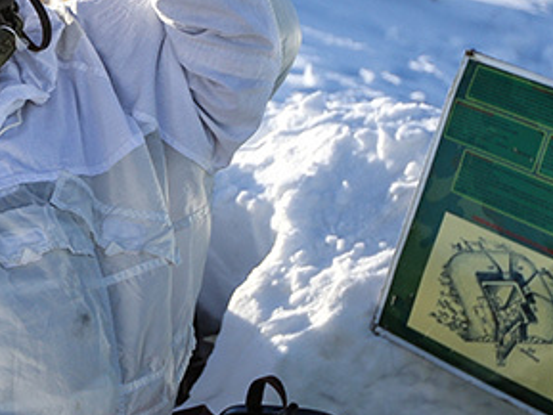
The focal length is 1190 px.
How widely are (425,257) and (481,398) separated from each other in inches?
10.4

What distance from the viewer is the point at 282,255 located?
2.62 meters

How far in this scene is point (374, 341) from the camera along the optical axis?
227cm

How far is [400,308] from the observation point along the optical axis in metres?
2.19

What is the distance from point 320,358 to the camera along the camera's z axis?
7.53ft

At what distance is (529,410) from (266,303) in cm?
64

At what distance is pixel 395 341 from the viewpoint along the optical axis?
2.20 m

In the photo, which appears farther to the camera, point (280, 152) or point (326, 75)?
point (326, 75)

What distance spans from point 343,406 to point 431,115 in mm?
1289

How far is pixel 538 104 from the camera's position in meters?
2.01

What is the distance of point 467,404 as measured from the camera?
85.7 inches

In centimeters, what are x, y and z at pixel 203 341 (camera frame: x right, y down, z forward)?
(-16, 30, 270)

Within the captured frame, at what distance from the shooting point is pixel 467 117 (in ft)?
6.86

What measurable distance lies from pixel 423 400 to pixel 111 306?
64 cm

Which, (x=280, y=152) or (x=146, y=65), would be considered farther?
(x=280, y=152)

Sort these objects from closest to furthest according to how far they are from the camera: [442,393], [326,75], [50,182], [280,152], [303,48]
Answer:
[50,182] < [442,393] < [280,152] < [326,75] < [303,48]

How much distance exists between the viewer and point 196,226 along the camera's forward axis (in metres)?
2.03

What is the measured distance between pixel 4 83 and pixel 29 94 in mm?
49

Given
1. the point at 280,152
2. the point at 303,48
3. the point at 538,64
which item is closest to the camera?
the point at 280,152

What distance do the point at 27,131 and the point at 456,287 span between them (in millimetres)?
779

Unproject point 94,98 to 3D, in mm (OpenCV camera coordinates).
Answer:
(-294, -177, 1921)

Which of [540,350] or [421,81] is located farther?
[421,81]

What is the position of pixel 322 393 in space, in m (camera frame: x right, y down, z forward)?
(0.08, 0.34, 2.27)
